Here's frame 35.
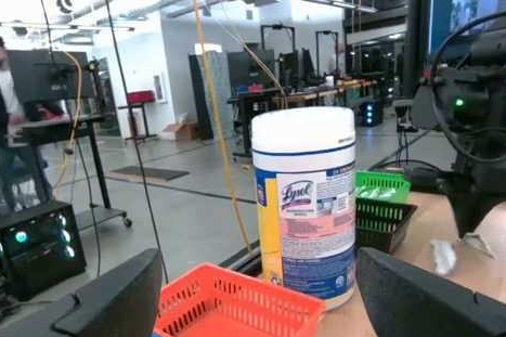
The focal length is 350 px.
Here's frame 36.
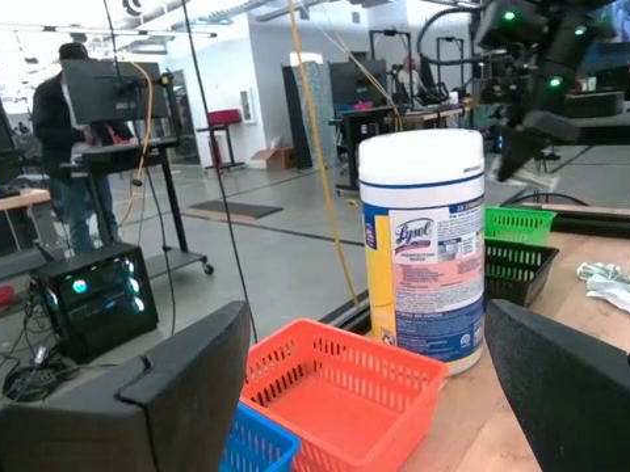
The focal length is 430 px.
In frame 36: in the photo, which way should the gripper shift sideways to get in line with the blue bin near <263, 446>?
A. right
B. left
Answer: B. left
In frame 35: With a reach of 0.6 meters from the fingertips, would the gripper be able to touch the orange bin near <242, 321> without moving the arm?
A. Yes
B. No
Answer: A. Yes
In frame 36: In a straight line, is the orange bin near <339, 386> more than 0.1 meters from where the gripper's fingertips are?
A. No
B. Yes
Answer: B. Yes
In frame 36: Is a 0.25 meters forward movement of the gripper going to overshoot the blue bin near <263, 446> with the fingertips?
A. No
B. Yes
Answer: B. Yes
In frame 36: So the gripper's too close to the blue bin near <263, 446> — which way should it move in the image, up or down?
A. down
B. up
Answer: B. up
